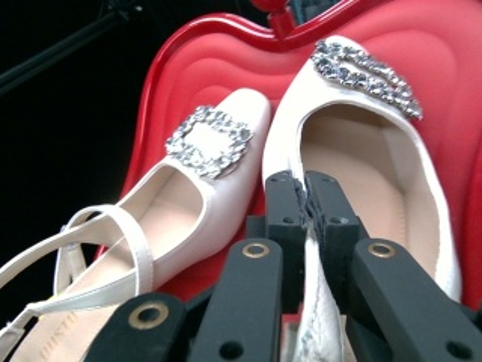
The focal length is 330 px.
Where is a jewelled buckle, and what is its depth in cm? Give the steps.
Pixel: (207, 144)
Endpoints: (191, 168), (227, 115)
Span in pixels = √((227 − 191)² + (168 − 115)²) = 64 px
Actual span ≈ 4.0 cm
Distance from the camera = focal length × actual span / span in pixels = 330 × 4.0 / 64 = 20.6 cm
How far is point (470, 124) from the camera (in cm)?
16.5
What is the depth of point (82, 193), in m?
1.09
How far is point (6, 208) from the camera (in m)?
0.92
